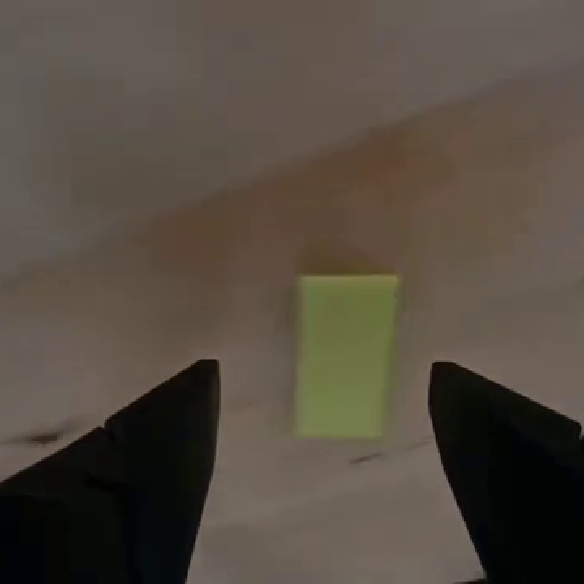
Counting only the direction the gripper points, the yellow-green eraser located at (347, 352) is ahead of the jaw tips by 0.5 inches.
